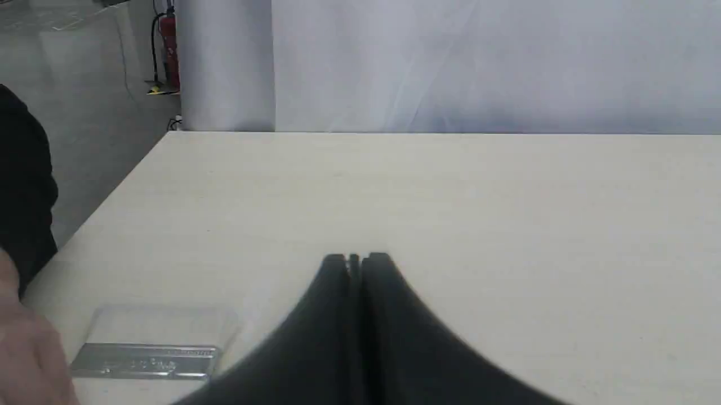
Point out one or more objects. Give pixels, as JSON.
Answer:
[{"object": "paintbrush", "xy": [147, 359]}, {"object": "dark sleeve", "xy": [22, 186]}, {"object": "person", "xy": [28, 359]}, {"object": "red fire extinguisher", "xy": [169, 47]}]

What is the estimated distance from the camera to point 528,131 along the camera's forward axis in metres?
0.37
